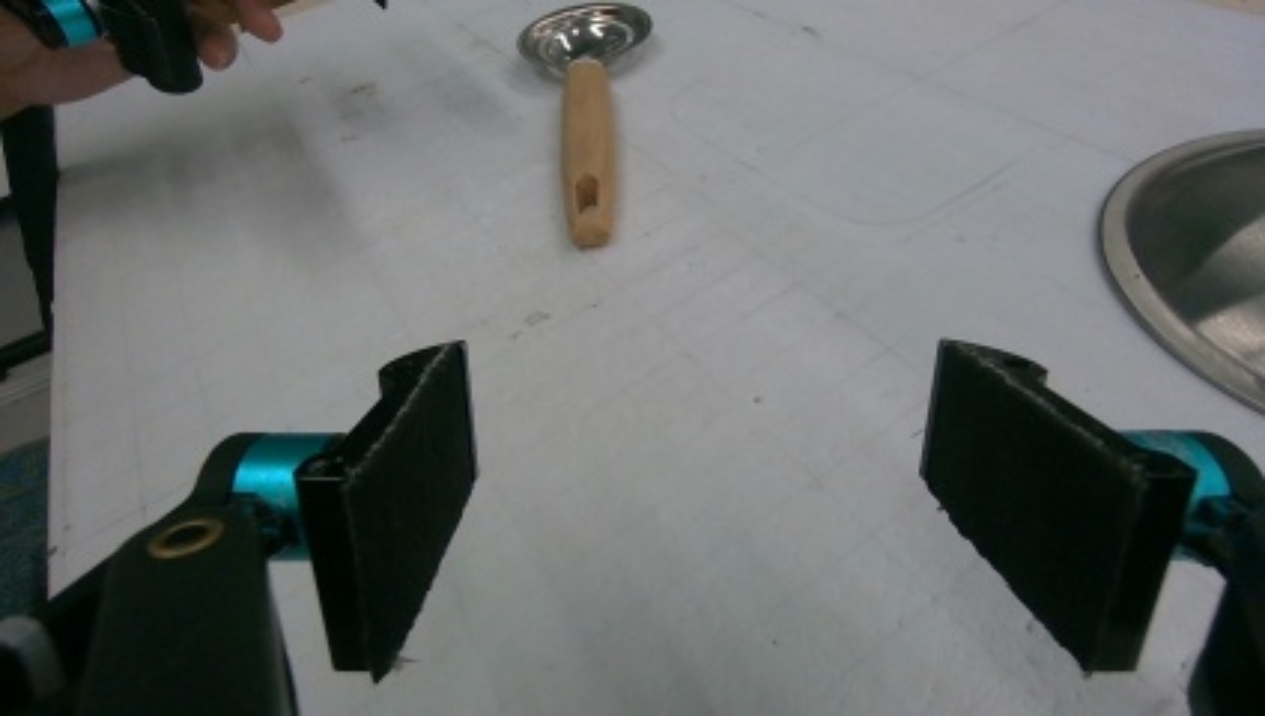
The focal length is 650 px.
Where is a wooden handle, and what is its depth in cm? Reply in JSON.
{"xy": [586, 99], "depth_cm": 29.1}
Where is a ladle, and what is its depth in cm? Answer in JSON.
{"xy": [583, 37], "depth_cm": 35.6}
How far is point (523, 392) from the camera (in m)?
0.21
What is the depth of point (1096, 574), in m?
0.07
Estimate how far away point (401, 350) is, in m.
0.23
